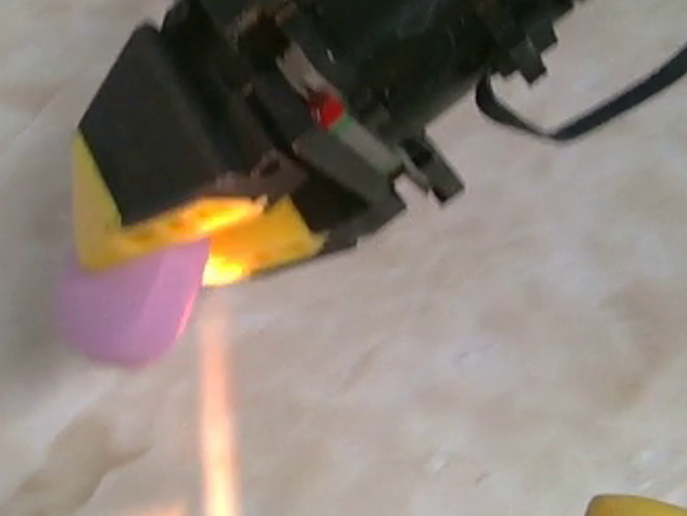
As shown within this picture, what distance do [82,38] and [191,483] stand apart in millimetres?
258

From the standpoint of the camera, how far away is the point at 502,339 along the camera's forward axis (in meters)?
0.35

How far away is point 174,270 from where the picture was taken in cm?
23.6

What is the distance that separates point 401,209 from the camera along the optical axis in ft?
0.82

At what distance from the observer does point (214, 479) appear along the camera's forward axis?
11.28 inches

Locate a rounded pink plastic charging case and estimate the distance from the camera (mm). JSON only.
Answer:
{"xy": [130, 310], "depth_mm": 233}

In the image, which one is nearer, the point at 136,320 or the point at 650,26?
the point at 136,320

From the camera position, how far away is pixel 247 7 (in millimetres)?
191

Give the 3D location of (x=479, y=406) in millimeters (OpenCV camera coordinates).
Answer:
(52, 57, 328)

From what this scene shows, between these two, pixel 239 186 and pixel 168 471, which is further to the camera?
pixel 168 471

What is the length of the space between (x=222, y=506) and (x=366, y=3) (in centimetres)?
17.3

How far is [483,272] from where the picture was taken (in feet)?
1.22

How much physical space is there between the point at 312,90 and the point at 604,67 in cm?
34.7

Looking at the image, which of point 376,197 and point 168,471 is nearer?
point 376,197

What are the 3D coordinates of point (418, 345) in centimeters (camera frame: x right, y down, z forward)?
(3.0, 3.6, 34.1)

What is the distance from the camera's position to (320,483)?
0.963 ft

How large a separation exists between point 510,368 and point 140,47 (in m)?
0.20

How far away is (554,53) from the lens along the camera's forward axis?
19.56 inches
